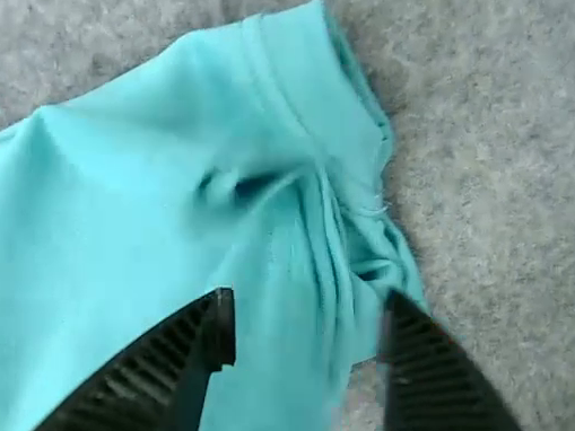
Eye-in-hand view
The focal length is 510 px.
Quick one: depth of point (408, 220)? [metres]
Point (408, 220) sits about 0.198 metres away.
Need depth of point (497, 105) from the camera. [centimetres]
The camera is 19.6 centimetres from point (497, 105).
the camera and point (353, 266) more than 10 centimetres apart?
yes
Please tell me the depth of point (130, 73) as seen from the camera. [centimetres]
It's about 17.6 centimetres away.
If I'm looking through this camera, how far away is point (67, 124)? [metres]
0.164 metres, roughly.
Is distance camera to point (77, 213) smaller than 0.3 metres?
yes
